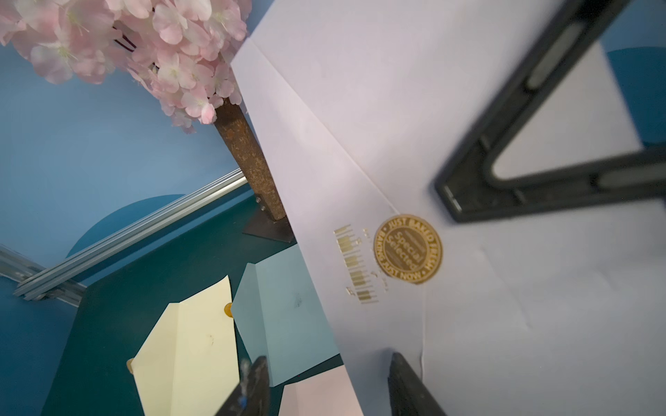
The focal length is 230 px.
Estimate depth: the spot at (340,54).
A) 4.7 cm
B) 8.6 cm
C) 15.7 cm
D) 28.9 cm
Answer: B)
Compute the depth of the spot at (208,63) in camera coordinates.
A) 26.7 cm
B) 12.3 cm
Answer: A)
Nearer to camera: the spot at (523,300), or the spot at (182,317)?
A) the spot at (523,300)
B) the spot at (182,317)
Answer: A)
How far is the spot at (144,314) from me, looking through this camera?
A) 46.8 cm
B) 23.7 cm
Answer: A)
Estimate, in the real 3D scene, the distance from the spot at (93,153) to the spot at (523,300).
A) 131.4 cm
B) 30.1 cm
C) 62.9 cm
D) 14.4 cm
Answer: C)
Where along the depth axis is the spot at (93,153), counting from the camera?
A) 27.6 cm
B) 43.2 cm
Answer: B)
Would you say the spot at (91,354) sits under 30 cm away from the camera?
A) No
B) Yes
Answer: A)
